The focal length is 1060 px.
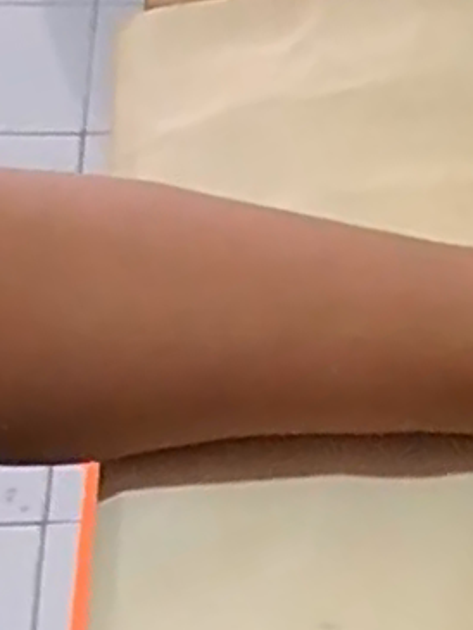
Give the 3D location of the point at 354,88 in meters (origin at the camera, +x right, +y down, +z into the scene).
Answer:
(0.040, -0.078, 0.356)

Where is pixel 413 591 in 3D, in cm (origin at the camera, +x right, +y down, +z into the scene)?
(4.2, 6.5, 24.9)

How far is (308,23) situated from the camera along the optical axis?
1.259 feet

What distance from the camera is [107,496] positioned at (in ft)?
0.904

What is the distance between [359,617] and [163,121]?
180mm

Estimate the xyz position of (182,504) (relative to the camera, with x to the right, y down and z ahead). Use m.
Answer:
(-0.013, 0.047, 0.270)

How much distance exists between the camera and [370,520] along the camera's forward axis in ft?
0.858

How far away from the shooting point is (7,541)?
1173mm

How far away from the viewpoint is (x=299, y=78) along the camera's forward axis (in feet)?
1.187

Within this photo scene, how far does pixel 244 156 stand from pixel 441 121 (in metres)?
0.066

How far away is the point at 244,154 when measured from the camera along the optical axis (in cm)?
34.4

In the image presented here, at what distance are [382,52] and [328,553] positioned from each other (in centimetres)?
18.8

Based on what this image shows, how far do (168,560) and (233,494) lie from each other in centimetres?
2.3

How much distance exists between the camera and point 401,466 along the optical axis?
0.267 meters

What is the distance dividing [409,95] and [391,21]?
42 mm

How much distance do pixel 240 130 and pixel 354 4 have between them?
80mm

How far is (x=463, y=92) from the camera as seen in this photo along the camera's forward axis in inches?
13.86

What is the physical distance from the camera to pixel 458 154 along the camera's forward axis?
1.095ft
